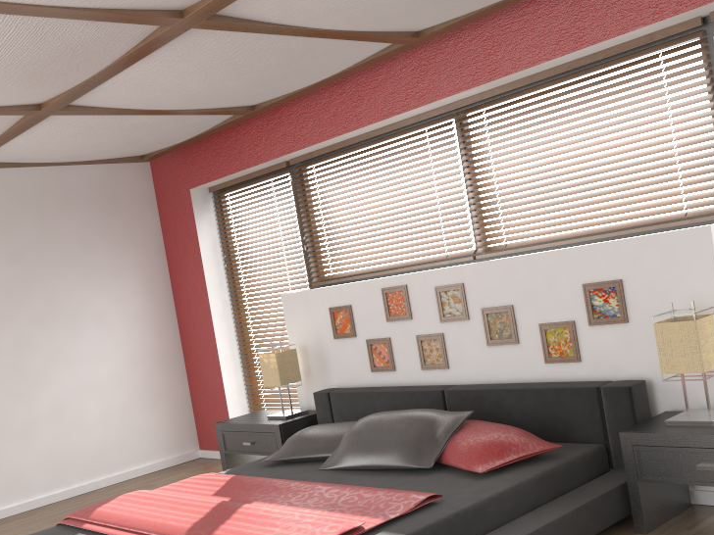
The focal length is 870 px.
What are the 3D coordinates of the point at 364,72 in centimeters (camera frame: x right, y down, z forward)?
(4, -114, 515)

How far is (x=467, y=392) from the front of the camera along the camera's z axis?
4.49 metres

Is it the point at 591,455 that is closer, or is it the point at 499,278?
the point at 591,455

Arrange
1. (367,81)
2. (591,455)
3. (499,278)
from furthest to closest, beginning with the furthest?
(367,81) > (499,278) > (591,455)

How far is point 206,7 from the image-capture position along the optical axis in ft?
11.1

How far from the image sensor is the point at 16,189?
617 centimetres

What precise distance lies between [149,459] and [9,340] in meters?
1.43

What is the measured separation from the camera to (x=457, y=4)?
391 cm

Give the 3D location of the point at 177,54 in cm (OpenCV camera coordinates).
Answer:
(-82, -96, 394)

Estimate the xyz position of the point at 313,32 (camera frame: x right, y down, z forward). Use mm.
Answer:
(-201, -1067, 4003)

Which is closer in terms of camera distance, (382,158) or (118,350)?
(382,158)

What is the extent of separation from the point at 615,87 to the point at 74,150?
3251 millimetres

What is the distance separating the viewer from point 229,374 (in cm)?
663

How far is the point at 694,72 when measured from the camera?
4.03m

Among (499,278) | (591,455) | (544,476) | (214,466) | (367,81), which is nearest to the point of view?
(544,476)

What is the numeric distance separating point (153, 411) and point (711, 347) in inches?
174

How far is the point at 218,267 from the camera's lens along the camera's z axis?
6684 millimetres

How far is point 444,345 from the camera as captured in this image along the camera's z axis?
15.8 feet

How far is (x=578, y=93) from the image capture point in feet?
14.6

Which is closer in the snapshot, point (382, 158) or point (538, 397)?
point (538, 397)

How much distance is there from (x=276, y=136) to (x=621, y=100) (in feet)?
7.81

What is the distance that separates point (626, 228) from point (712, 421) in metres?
1.17

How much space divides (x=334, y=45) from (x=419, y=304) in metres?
1.50
